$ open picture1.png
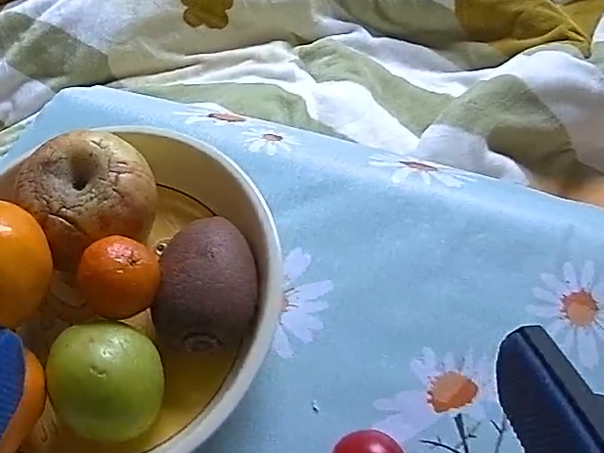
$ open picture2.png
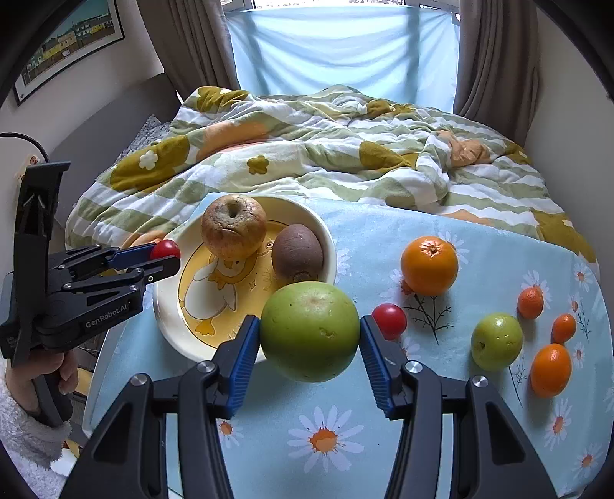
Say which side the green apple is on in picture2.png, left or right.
right
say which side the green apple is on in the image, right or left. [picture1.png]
left
